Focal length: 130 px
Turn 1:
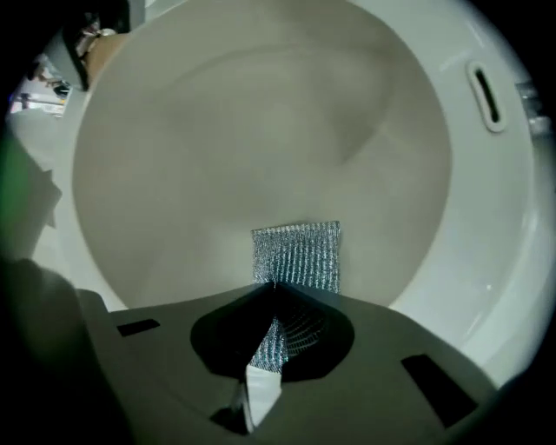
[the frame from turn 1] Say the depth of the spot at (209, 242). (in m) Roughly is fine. 0.12
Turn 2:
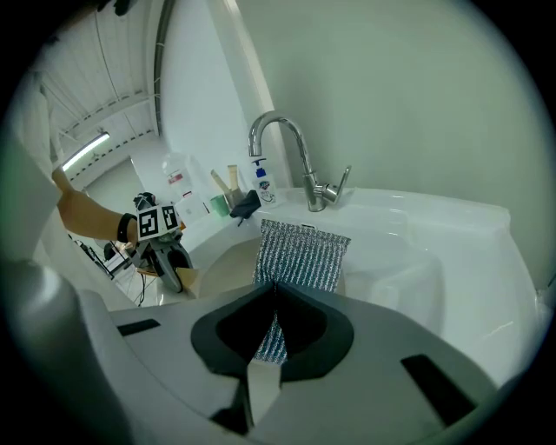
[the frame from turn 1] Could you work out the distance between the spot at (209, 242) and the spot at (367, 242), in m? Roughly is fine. 0.15
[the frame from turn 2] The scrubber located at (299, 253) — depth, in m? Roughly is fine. 0.12
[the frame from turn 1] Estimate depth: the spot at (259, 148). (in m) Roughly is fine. 0.12
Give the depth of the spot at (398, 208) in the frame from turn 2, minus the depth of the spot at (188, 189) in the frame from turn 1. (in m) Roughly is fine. 0.12
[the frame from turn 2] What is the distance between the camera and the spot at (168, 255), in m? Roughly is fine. 0.24
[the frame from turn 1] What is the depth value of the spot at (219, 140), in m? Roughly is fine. 0.12
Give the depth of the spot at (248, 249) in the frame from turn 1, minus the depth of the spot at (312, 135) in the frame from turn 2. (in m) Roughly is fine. -0.32
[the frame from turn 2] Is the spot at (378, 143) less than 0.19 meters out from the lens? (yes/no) No
